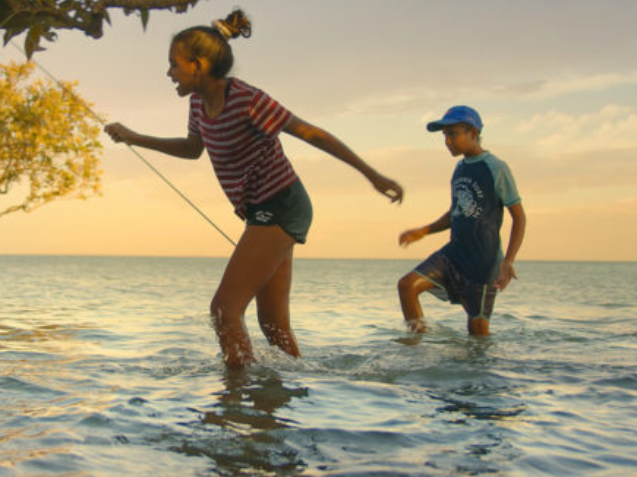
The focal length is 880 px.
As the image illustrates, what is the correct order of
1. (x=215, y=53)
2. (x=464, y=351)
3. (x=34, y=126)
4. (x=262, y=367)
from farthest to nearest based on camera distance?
(x=34, y=126), (x=464, y=351), (x=262, y=367), (x=215, y=53)

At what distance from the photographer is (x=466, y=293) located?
8378 mm

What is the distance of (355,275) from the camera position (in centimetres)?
5809

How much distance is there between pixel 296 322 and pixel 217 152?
296 inches

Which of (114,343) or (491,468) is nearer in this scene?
(491,468)

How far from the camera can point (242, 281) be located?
18.0 ft

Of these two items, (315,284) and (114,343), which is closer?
(114,343)

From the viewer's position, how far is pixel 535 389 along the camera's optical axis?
5.93 metres

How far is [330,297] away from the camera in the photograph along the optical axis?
2281 cm

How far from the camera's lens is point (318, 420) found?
451cm

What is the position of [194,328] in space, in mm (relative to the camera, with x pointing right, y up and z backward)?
(-1558, -1124, -10977)

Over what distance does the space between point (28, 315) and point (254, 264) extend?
30.1ft

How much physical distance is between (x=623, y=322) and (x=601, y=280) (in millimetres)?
36586

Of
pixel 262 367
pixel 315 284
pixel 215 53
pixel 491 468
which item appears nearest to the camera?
pixel 491 468

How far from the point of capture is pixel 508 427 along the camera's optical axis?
15.0 feet

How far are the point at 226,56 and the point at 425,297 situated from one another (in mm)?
18012

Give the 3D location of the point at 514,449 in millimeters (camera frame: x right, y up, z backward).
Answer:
(822, -911, -4073)

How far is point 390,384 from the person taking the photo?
19.5ft

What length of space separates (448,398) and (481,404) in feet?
0.75

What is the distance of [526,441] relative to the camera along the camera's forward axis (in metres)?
4.28

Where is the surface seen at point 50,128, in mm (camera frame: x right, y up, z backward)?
(-5859, 2429, -18713)

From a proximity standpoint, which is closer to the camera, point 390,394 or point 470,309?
point 390,394

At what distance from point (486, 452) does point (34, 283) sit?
3289cm
